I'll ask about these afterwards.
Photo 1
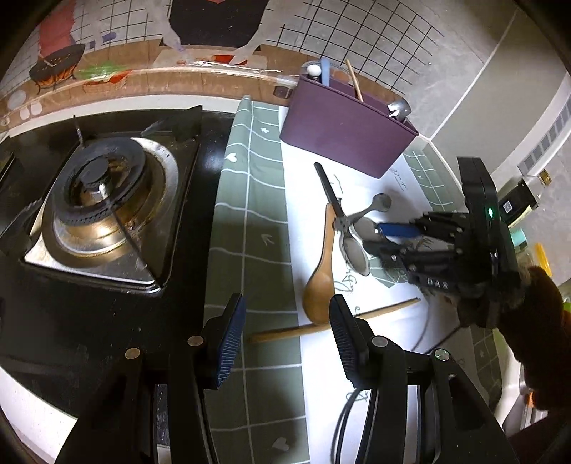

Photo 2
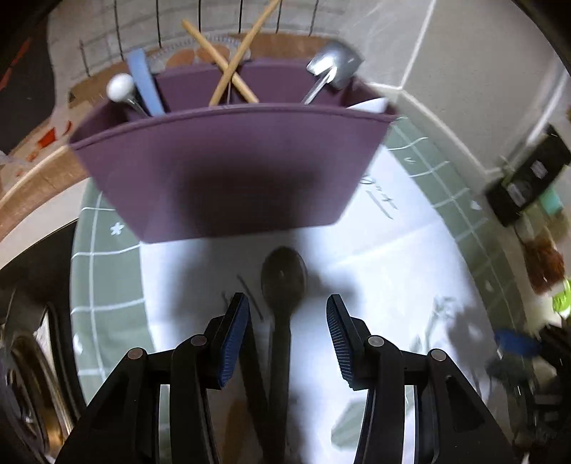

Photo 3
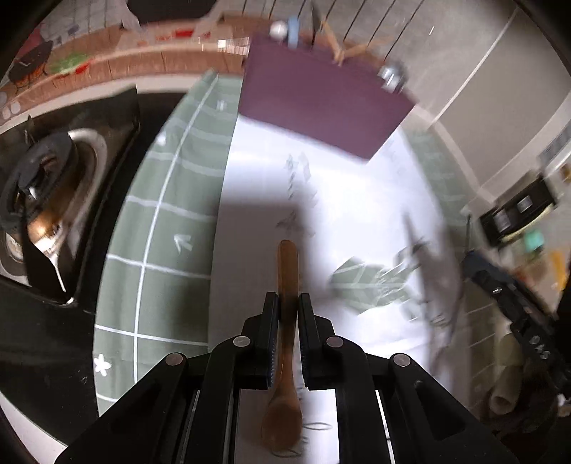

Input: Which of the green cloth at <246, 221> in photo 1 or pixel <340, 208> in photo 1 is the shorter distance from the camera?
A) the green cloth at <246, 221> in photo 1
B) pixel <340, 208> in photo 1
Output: A
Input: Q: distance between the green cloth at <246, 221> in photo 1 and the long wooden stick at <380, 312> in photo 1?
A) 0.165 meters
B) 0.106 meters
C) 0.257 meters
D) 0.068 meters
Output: A
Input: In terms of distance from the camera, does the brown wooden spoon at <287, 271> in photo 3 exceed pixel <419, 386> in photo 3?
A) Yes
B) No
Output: A
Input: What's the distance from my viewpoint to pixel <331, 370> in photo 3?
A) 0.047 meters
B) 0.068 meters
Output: B
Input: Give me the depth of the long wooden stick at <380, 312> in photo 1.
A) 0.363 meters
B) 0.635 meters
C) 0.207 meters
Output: C
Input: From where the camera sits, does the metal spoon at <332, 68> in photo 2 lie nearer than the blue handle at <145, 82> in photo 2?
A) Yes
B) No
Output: B
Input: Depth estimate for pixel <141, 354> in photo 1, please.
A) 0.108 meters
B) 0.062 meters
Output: B
